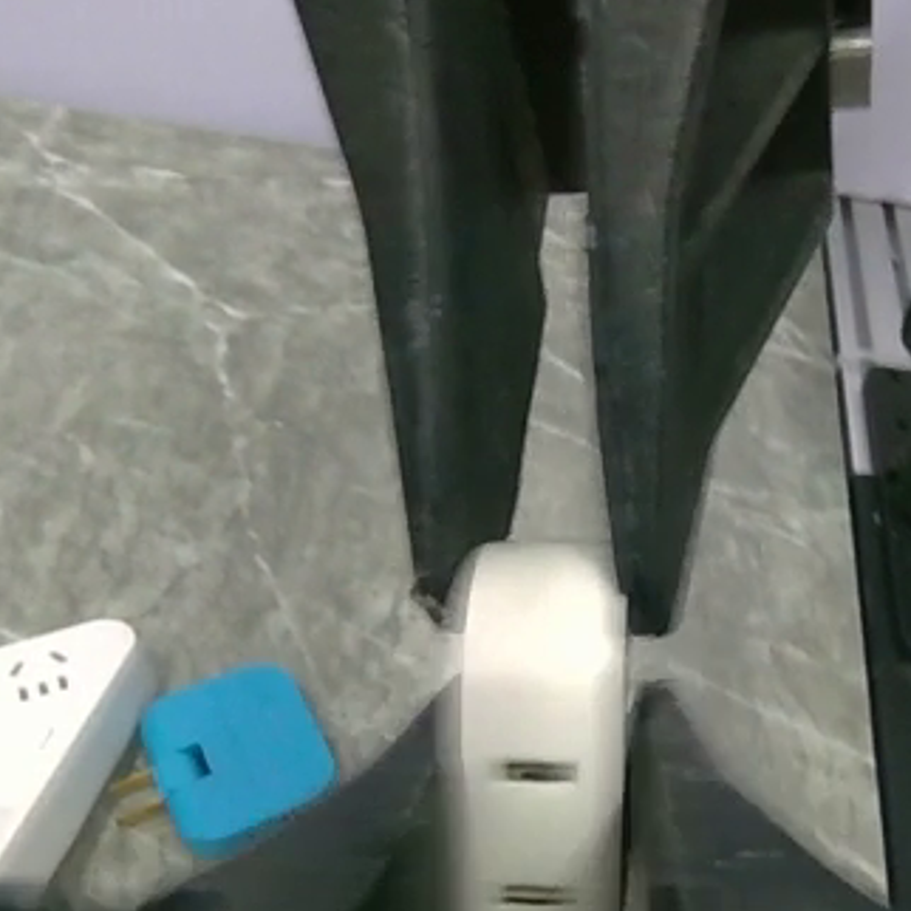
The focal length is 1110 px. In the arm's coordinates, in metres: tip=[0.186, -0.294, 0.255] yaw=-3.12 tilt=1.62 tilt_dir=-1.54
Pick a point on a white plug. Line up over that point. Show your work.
White plug: pixel (538, 700)
Spot straight below the gripper: (563, 704)
Gap right in the image ≈ -0.005 m
Gap up in the image ≈ -0.025 m
Image right, in the arm's axes = (cos(yaw), sin(yaw)) = (cos(-3.12), sin(-3.12)) = (-1.000, -0.022)
Image up, in the arm's axes = (-sin(yaw), cos(yaw)) = (0.022, -1.000)
Move = gap right × image right + gap up × image up = -0.005 × (-1.000, -0.022) + (-0.025) × (0.022, -1.000) = (0.004, 0.025) m
Target = tip + move = (0.186, -0.294) + (0.004, 0.025) = (0.190, -0.269) m
Length of the move = √(0.004² + 0.025²) = 0.025 m
Lined up before moving (within 0.02 m)? 0.025 ≥ 0.02, so no
